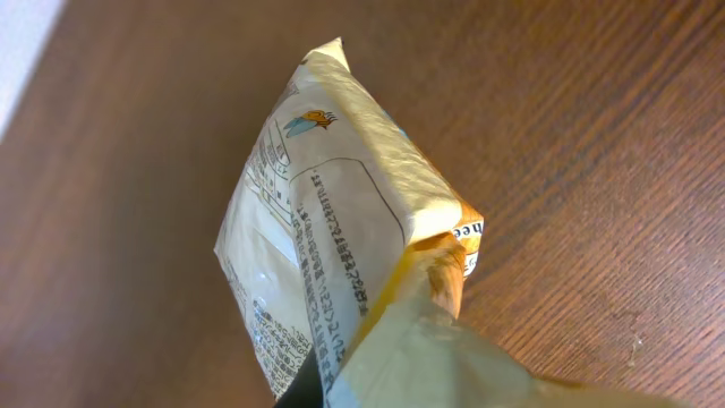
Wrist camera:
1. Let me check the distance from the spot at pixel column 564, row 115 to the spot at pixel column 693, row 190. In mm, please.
61 mm.
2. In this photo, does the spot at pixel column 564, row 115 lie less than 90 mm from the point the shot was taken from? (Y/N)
N.
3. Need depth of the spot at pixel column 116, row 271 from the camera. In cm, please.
29.6 cm.
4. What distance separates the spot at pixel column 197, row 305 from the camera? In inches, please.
10.2 in.
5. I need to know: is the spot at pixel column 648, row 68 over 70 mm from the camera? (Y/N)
Y.
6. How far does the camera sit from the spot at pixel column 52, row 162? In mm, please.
340 mm.
